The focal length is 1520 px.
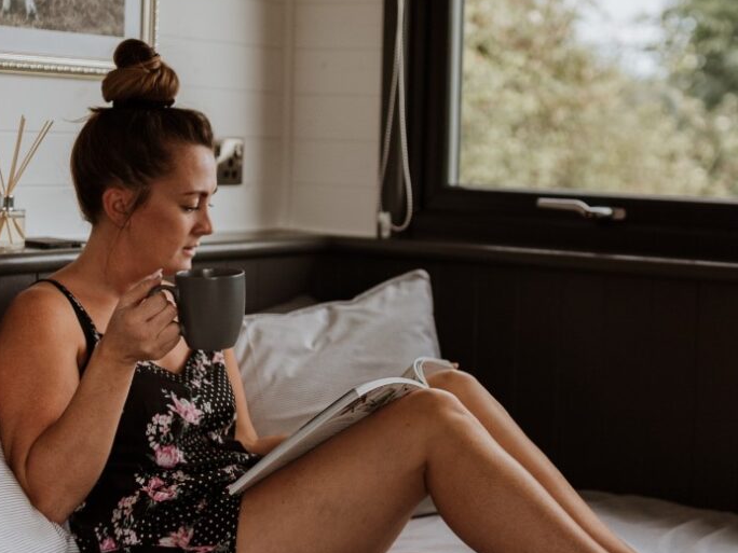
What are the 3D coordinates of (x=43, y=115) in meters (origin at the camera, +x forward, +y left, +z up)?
(2.97, 0.62, 0.31)

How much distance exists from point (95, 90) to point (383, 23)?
2.27 feet

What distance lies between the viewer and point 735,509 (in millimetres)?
2916

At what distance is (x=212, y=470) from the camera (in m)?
2.39

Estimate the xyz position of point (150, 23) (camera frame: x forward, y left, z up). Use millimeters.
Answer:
(3178, 449, 524)

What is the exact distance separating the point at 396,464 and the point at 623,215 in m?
1.07

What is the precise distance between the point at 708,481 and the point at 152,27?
146cm

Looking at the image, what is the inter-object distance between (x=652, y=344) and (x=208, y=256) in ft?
2.98

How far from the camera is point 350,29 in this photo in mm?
3473

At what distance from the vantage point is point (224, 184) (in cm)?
338

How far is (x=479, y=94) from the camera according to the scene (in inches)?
133

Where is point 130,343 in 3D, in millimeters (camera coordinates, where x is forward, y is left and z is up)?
(2113, 326, -92)

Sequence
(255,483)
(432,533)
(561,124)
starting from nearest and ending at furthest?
(255,483) < (432,533) < (561,124)

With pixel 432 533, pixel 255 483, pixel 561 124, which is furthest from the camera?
pixel 561 124

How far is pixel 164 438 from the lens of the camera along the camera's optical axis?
92.2 inches

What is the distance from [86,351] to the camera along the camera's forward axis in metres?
2.32

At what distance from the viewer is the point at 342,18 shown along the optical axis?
348 centimetres

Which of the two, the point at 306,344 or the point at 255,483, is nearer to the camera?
the point at 255,483

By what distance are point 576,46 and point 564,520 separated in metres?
1.34

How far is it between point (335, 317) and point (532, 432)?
50 centimetres

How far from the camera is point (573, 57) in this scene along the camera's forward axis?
3244mm

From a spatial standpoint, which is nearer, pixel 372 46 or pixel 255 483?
pixel 255 483

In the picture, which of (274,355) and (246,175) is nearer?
(274,355)
